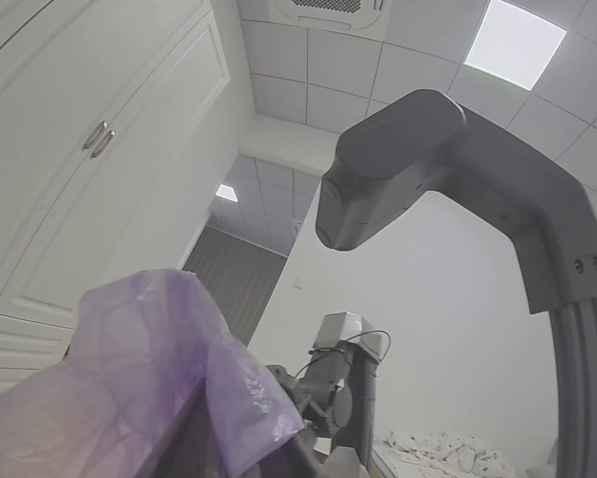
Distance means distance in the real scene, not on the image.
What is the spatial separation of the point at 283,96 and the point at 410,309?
7.773ft

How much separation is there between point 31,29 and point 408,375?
113.66 inches

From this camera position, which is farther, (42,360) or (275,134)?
(275,134)

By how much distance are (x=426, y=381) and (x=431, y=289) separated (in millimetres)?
762

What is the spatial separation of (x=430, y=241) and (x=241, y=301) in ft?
13.58

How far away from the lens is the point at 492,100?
6.755 ft

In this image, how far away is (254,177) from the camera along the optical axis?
4.69m

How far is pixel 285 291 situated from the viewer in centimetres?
254.5

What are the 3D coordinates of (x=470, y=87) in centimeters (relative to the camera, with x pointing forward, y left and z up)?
(204.9, -138.5, 112.9)

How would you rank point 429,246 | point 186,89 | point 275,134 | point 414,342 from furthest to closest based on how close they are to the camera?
1. point 275,134
2. point 429,246
3. point 414,342
4. point 186,89

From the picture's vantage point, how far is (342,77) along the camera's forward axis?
2.44 metres

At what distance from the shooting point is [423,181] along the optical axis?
0.609 feet

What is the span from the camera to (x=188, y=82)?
1034 mm

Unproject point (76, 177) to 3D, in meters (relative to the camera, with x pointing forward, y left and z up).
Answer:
(0.699, 0.642, 0.180)

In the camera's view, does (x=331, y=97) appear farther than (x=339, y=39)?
Yes

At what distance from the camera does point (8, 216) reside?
0.51 meters

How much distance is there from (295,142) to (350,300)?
1.73 m

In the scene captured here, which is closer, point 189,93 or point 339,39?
point 189,93

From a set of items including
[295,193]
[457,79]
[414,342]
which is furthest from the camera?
[295,193]

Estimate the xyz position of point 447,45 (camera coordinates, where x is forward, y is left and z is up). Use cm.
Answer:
(181.8, -113.0, 133.3)

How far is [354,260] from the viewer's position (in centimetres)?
264.5

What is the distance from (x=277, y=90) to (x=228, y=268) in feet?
13.07

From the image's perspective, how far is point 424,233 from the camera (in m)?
2.74
